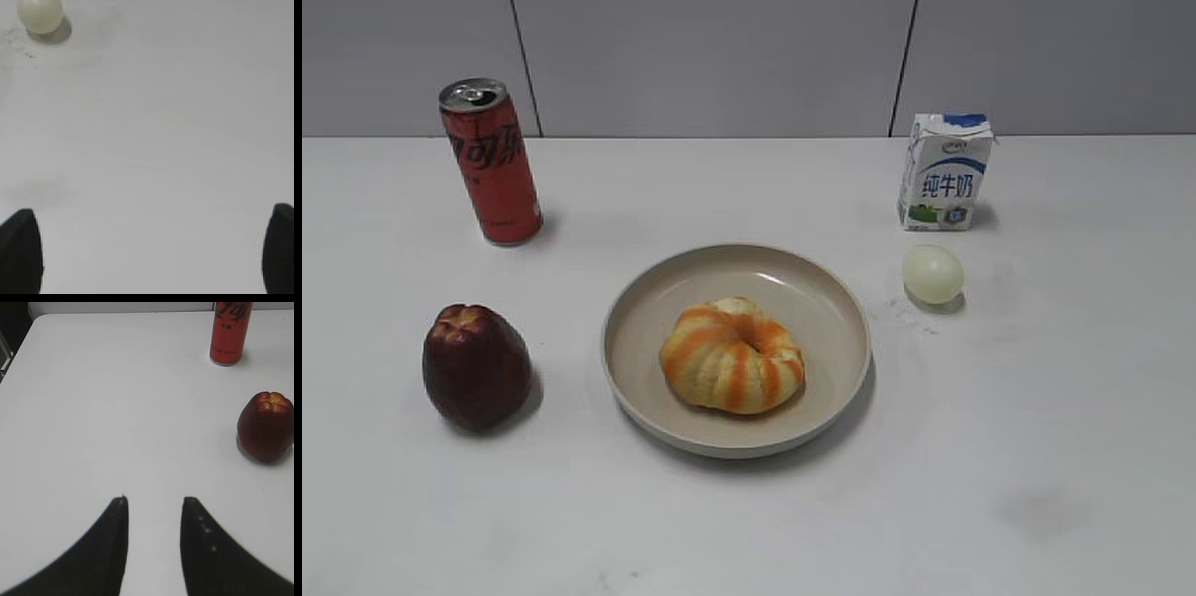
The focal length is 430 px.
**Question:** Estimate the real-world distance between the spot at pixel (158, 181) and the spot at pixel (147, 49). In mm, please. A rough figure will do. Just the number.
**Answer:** 159

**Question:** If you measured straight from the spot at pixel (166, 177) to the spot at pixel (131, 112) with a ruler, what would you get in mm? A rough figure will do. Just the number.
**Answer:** 78

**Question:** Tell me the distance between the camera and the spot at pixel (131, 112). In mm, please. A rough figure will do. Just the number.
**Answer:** 410

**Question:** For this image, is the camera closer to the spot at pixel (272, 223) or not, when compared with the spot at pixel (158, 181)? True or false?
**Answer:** True

